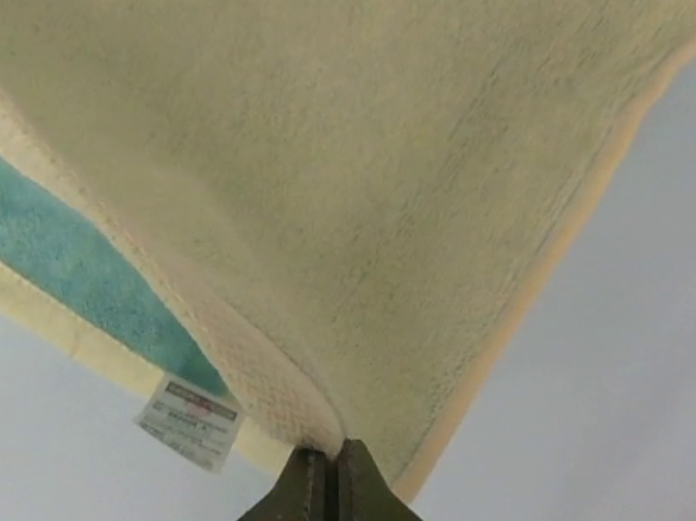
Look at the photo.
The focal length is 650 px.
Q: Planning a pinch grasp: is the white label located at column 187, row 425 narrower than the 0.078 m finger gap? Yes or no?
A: Yes.
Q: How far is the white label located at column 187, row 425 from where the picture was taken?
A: Approximately 21.8 cm.
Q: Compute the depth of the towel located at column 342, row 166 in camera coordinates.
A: Approximately 20.2 cm.
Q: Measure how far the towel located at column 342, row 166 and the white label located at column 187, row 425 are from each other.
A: Approximately 9.8 cm.
